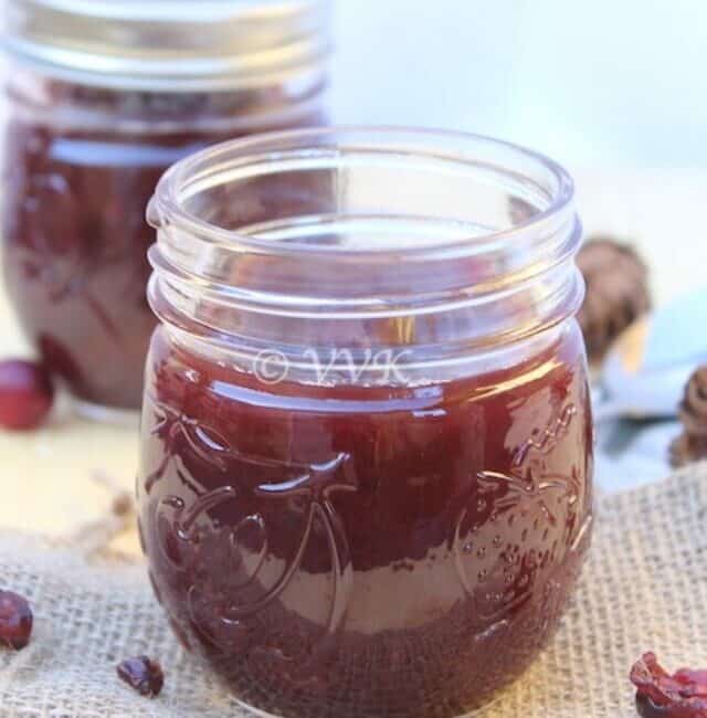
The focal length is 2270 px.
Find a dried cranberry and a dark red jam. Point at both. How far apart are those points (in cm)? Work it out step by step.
Dried cranberry: at (143, 675), depth ≈ 38.6 cm
Dark red jam: at (367, 528), depth ≈ 35.4 cm
Gap across the image ≈ 4.7 cm
Depth gap = 38.6 - 35.4 = 3.2 cm
Distance = √(gap across the image² + depth gap²) = √(4.7² + 3.2²) = 5.7 cm
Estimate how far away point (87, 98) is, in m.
0.491
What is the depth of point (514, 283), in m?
0.358
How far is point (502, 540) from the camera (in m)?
0.363
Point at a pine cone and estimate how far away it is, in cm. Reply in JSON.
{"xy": [610, 292], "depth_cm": 55.3}
